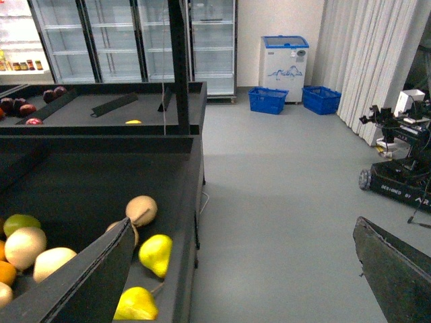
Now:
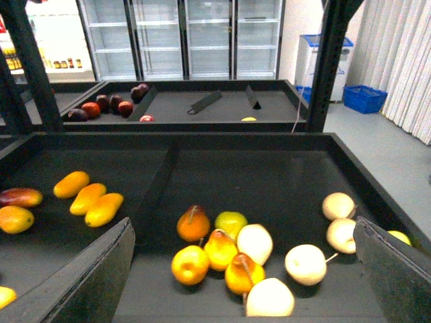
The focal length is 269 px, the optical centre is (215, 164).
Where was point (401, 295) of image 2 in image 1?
on the gripper
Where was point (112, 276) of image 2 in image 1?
on the gripper
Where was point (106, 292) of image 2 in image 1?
on the gripper
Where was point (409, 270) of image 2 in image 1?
on the gripper
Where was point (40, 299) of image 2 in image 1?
on the gripper
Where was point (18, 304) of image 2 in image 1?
on the gripper
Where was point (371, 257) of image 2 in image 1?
on the gripper
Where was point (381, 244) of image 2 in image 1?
on the gripper
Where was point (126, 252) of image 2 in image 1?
on the gripper
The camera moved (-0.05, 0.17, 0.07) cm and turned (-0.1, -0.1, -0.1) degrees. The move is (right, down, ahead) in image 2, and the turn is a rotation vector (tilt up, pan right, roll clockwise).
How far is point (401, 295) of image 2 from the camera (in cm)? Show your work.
In image 1: it moves with the camera, so can't triangulate
Depth by eye ≈ 7.7 cm
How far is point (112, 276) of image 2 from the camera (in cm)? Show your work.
In image 1: it moves with the camera, so can't triangulate
Depth by eye ≈ 8.3 cm
